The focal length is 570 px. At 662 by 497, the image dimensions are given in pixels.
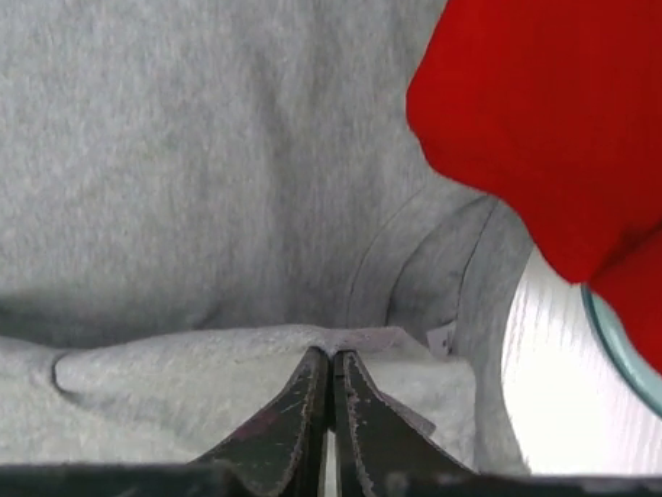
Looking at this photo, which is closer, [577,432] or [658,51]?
[658,51]

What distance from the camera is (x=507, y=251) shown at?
0.266 m

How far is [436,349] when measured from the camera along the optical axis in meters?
0.275

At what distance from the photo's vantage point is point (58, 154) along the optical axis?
303mm

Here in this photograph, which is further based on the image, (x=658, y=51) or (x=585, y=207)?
(x=585, y=207)

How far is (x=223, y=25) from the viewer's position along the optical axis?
28.2cm

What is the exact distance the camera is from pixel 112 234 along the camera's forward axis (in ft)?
0.987

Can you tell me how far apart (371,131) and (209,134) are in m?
0.081

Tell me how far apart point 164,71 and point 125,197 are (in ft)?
0.218

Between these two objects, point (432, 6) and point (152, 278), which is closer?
point (432, 6)

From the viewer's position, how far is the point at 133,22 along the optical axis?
289mm

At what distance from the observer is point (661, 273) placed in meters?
0.142

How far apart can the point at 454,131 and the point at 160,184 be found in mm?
173

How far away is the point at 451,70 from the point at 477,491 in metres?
0.152

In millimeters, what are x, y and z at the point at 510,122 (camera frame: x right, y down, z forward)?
(51, -35, 161)

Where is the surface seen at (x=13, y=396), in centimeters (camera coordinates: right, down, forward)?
(-16.3, 7.6, 29.1)

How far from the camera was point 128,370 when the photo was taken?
249mm

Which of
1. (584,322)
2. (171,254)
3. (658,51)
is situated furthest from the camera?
(171,254)

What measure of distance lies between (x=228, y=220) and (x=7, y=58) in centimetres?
14.4

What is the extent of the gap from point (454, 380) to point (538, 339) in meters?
0.053

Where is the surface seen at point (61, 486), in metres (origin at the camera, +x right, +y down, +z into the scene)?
(-0.016, 0.014, 0.033)

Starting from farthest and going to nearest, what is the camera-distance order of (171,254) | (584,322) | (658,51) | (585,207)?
(171,254) → (584,322) → (585,207) → (658,51)

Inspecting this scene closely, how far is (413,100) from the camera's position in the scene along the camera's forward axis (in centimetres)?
17.9
